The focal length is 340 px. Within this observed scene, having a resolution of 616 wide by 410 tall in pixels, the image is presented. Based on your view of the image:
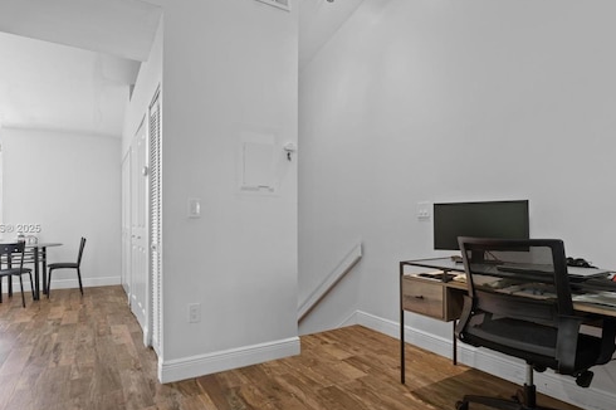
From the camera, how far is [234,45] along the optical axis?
262cm

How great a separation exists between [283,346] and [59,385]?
5.16ft

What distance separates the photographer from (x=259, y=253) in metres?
2.65

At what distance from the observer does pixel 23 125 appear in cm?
545

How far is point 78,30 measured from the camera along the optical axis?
2504 mm

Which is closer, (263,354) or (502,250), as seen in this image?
(502,250)

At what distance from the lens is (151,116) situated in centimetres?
291

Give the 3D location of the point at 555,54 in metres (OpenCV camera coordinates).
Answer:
(1.49, -0.90, 2.30)

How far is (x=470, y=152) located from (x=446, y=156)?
0.20m

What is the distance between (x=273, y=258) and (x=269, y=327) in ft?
1.80

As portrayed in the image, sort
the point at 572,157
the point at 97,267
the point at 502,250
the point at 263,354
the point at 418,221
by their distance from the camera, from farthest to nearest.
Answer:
the point at 97,267
the point at 418,221
the point at 263,354
the point at 572,157
the point at 502,250

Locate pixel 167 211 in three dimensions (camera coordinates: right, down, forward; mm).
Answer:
(-969, 52, 2291)

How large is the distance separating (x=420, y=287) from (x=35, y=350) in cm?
318

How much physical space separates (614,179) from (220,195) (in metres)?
2.35

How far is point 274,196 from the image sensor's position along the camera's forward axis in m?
2.75

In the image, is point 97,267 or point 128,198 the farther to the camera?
point 97,267

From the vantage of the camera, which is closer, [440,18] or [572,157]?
[572,157]

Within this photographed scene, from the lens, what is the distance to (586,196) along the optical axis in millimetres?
2120

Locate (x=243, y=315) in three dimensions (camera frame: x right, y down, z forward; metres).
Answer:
(-0.50, 0.84, 2.54)

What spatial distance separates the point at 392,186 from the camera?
3.32m

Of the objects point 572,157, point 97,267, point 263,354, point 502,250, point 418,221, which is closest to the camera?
point 502,250

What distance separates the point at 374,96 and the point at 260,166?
5.11 ft

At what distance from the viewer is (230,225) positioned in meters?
2.53
